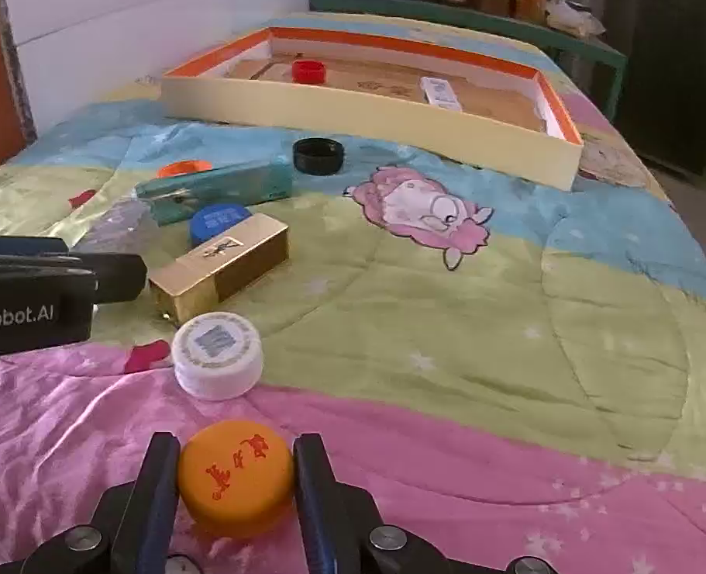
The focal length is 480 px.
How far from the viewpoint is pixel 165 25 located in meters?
0.469

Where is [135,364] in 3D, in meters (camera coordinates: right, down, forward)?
(-0.075, 0.027, 0.153)

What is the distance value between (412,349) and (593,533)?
9.2cm

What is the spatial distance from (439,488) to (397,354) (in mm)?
53

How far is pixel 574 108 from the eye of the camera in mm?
469

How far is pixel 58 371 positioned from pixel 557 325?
20.0 centimetres

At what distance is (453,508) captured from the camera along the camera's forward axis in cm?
12.6

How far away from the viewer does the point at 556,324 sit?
0.193 metres

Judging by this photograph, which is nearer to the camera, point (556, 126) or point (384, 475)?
point (384, 475)

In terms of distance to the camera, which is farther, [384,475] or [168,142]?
[168,142]

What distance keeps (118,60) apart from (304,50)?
0.201 metres

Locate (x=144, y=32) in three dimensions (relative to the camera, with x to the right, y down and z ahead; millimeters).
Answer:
(-208, -283, 432)

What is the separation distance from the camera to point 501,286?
20.8 cm

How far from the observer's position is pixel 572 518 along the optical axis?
126mm

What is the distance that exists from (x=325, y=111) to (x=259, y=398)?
0.216 m

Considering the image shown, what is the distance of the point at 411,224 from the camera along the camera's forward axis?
237 mm

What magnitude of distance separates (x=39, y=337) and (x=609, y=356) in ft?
0.675

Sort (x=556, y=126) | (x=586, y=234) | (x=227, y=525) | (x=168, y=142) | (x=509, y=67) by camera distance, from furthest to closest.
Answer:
(x=509, y=67)
(x=556, y=126)
(x=168, y=142)
(x=586, y=234)
(x=227, y=525)

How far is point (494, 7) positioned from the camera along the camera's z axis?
104.6 centimetres

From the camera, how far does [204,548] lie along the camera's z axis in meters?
0.107

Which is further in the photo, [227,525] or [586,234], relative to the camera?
[586,234]

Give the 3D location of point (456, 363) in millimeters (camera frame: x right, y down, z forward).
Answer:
(38, 27, 170)

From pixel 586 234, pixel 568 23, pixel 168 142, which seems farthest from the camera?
pixel 568 23
